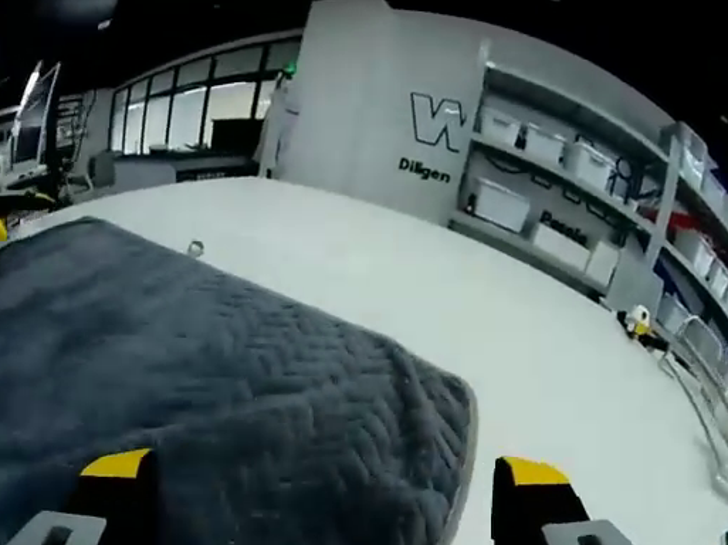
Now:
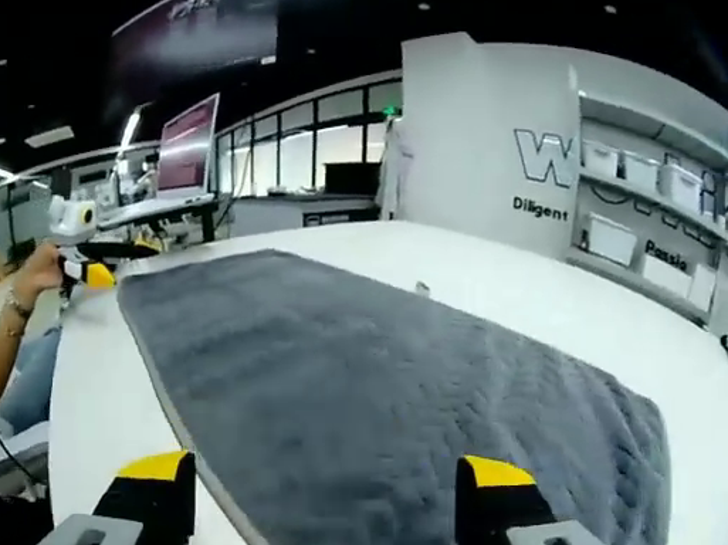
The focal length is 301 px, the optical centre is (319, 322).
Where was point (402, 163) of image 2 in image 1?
[285, 121]
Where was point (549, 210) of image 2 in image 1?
[437, 173]
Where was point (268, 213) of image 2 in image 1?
[141, 172]
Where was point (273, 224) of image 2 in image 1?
[142, 183]
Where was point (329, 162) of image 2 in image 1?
[218, 118]
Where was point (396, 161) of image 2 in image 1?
[280, 118]
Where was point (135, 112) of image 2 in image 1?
[36, 69]
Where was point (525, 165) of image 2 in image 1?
[417, 128]
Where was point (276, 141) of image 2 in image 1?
[169, 96]
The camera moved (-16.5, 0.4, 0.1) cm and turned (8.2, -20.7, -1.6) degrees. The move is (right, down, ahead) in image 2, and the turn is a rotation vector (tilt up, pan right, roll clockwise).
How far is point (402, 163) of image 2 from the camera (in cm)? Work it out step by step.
Same point in image 1: (285, 121)
Lens distortion: too large to triangulate
Estimated depth ≈ 242.8 cm
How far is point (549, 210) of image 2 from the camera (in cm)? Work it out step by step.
Same point in image 1: (437, 173)
Lens distortion: too large to triangulate
Estimated depth ≈ 182.1 cm
